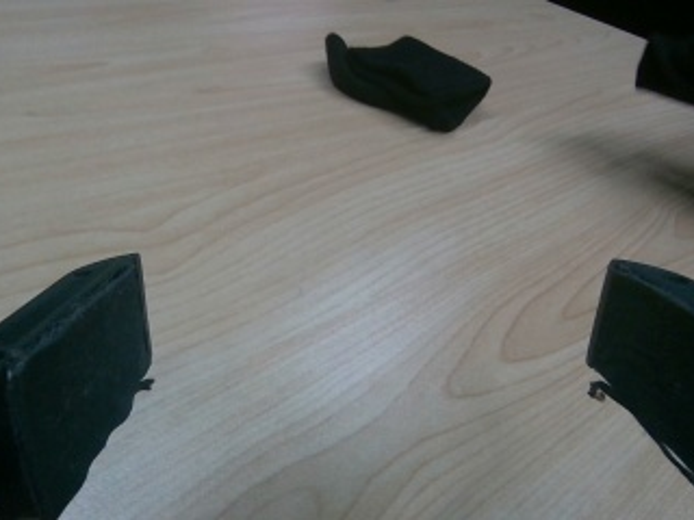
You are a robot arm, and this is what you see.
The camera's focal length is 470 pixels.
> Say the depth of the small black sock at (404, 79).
Approximately 27.8 cm.
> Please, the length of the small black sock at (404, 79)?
I'd put the small black sock at (404, 79) at 10.3 cm.
